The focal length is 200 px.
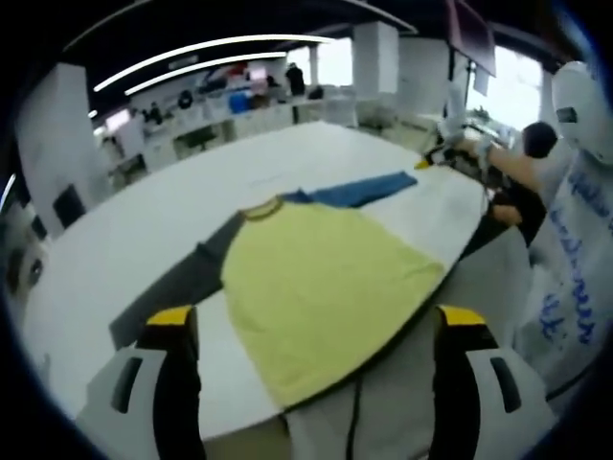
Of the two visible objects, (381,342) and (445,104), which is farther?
(445,104)

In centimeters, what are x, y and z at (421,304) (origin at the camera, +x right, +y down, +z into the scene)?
(18.7, 13.9, 30.0)

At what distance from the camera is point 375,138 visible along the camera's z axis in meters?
0.986

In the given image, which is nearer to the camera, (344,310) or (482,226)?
(344,310)

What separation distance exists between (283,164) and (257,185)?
0.552ft

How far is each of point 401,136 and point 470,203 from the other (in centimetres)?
348.4

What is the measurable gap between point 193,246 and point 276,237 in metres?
0.204

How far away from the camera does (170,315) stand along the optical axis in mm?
75

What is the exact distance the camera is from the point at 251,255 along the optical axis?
394 mm

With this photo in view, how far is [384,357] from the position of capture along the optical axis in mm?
245

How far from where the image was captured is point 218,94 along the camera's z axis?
4.641 meters

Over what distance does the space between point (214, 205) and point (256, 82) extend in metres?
5.308

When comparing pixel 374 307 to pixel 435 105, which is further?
pixel 435 105

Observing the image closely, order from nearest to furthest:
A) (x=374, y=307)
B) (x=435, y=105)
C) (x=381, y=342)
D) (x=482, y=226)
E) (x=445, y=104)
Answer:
(x=381, y=342) → (x=374, y=307) → (x=482, y=226) → (x=445, y=104) → (x=435, y=105)

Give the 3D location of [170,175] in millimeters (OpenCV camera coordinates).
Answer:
(-673, -227, 763)

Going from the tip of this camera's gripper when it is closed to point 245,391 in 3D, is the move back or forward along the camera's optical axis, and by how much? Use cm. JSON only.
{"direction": "forward", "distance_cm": 7.4}

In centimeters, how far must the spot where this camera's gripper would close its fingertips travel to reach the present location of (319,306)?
20.1

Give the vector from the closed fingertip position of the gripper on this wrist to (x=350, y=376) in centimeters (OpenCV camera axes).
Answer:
(5.3, 16.4, 10.3)

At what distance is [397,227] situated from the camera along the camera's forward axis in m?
0.448

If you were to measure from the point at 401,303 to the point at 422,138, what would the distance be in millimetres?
4123

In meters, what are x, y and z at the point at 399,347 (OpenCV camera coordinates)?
(0.133, 0.191, 0.255)

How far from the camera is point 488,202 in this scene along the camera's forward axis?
20.32 inches

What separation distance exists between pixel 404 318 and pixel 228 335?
281 millimetres

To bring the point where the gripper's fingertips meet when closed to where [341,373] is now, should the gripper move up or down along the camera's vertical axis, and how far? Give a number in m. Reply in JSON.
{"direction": "down", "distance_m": 0.153}

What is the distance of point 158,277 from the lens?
0.344 m

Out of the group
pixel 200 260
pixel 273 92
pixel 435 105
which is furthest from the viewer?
pixel 435 105

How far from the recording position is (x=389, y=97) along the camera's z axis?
317.2 cm
